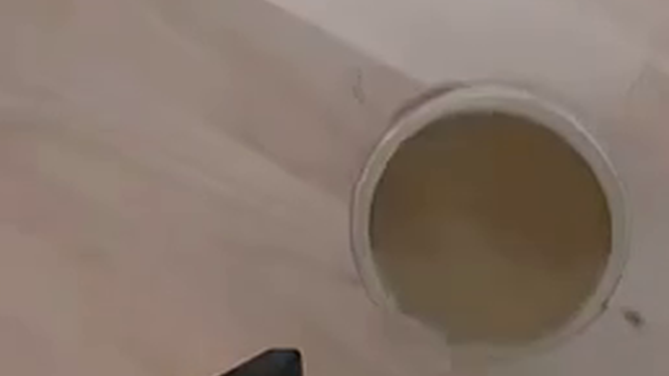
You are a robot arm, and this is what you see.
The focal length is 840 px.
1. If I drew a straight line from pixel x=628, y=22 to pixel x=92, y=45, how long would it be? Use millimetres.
About 179 millimetres, straight-line.
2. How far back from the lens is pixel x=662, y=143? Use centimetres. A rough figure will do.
27 centimetres.
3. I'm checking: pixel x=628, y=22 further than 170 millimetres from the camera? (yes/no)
Yes
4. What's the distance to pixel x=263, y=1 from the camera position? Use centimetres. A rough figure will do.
Close to 29 centimetres.
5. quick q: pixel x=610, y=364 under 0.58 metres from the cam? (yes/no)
Yes
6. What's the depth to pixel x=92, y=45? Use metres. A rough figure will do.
Somewhere near 0.30 metres.
